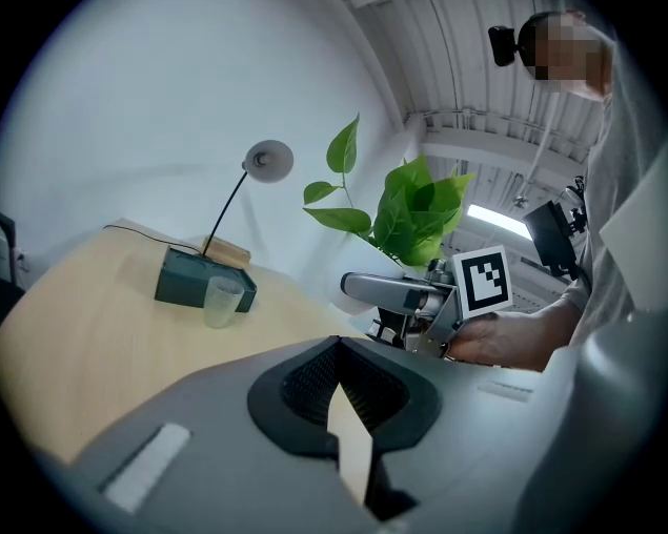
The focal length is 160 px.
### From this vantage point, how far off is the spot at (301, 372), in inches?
Roughly 2.7 in.

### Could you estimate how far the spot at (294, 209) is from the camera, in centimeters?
The spot at (294, 209) sits about 93.7 cm away.

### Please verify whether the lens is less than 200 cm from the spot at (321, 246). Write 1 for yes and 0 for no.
1

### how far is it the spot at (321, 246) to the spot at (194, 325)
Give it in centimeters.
Approximately 104.3 cm.

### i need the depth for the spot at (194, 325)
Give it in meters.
I'd estimate 0.238 m.

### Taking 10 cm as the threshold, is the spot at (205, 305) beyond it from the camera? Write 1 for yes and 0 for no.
1

